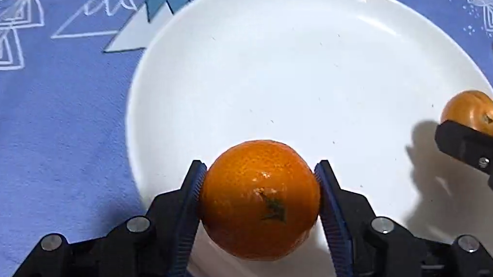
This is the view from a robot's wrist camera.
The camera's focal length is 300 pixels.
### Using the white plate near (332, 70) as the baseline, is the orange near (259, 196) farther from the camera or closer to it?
closer

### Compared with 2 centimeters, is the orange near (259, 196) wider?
yes

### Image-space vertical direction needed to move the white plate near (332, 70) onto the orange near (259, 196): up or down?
down

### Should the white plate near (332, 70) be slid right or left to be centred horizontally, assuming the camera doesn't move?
left

